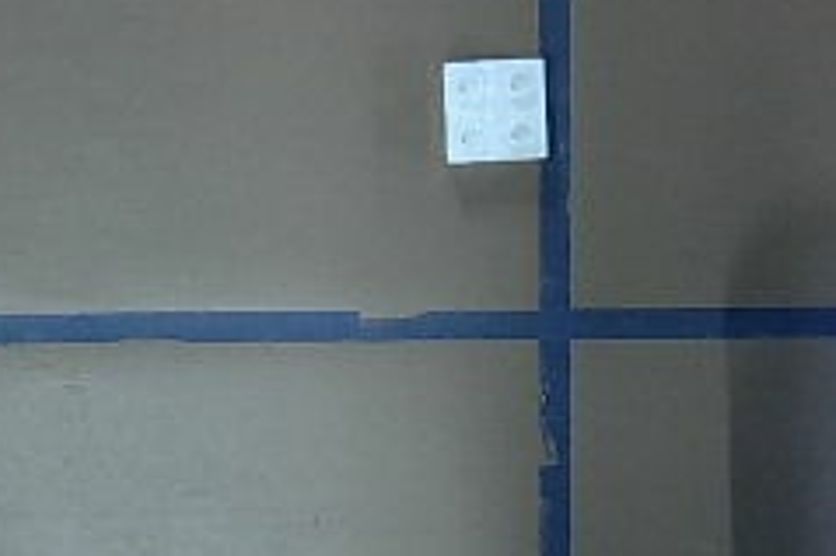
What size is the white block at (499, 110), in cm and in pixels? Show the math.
Physical size ≈ 3.1 cm
Endpoints: (447, 113), (545, 109)
Size in the image = √((545 − 447)² + (113 − 109)²) = 98 px
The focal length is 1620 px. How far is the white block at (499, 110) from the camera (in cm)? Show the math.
Depth = focal length × physical size / size in the image = 1620 × 3.1 / 98 = 51.2 cm
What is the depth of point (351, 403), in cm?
53.4
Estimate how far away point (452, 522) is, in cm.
53.3
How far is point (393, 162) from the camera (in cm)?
53.2
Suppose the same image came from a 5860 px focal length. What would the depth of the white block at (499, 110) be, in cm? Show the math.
Depth = focal length × physical size / size in the image = 5860 × 3.1 / 98 = 185.4 cm
